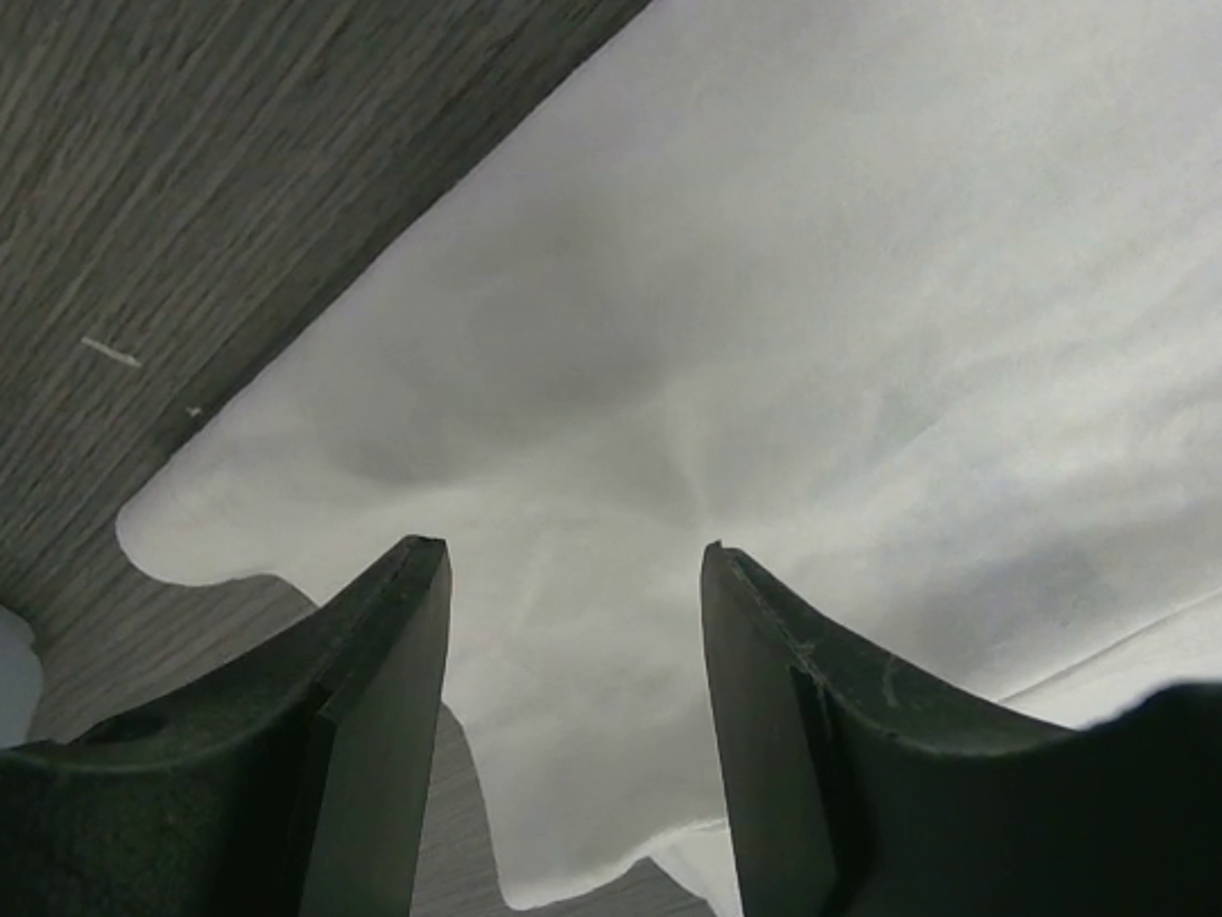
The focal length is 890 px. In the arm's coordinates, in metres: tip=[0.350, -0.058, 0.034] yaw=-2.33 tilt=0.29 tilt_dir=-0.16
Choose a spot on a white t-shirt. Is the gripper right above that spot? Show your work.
White t-shirt: at (890, 275)
Going straight down, the gripper lands at: (590, 488)
Error right in the image ~ 0.045 m
Error up in the image ~ 0.046 m
Image right, in the arm's axes = (cos(yaw), sin(yaw)) = (cos(-2.33), sin(-2.33)) = (-0.688, -0.725)
Image up, in the arm's axes = (-sin(yaw), cos(yaw)) = (0.725, -0.688)
Move = error right * image right + error up * image up = 0.045 * (-0.688, -0.725) + 0.046 * (0.725, -0.688) = (0.002, -0.064) m
Goal = tip + move = (0.350, -0.058) + (0.002, -0.064) = (0.352, -0.122) m
Distance to move = sqrt(0.002**2 + (-0.064)**2) = 0.064 m
Lined up (within 0.02 m)? 0.064 >= 0.02, so no
